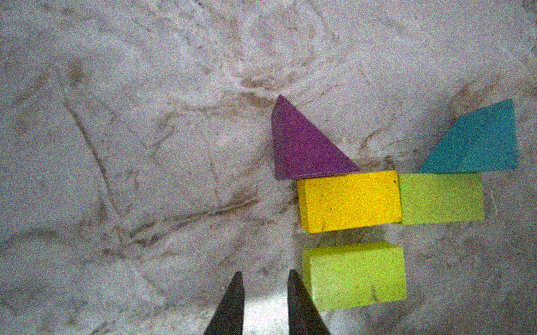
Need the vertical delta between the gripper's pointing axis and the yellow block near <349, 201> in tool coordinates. 0.024 m up.
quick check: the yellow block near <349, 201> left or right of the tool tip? Right.
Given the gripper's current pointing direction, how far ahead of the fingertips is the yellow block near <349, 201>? Approx. 0.031 m.
